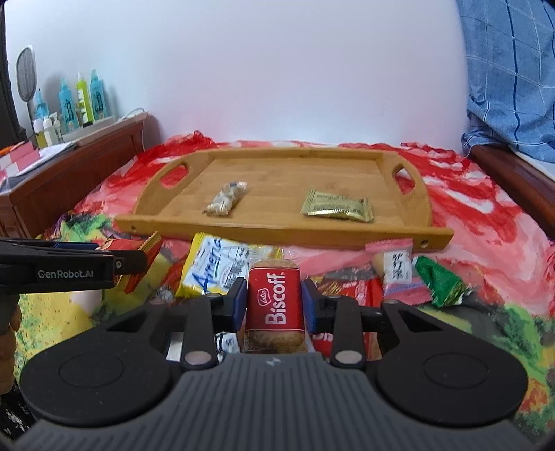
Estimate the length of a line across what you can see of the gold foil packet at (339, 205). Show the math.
Actual size ≈ 7.6 cm
Edges: (304, 201), (371, 209)
Size in the image = √((371 - 304)² + (209 - 201)²) = 67 px
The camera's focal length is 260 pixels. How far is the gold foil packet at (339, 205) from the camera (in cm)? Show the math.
Distance from the camera = focal length × actual size / size in the image = 260 × 7.6 / 67 = 29.5 cm
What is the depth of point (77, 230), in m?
0.32
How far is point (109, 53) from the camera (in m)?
0.62
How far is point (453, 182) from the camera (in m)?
0.38
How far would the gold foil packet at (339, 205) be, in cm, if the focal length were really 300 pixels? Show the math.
Distance from the camera = focal length × actual size / size in the image = 300 × 7.6 / 67 = 34.0 cm
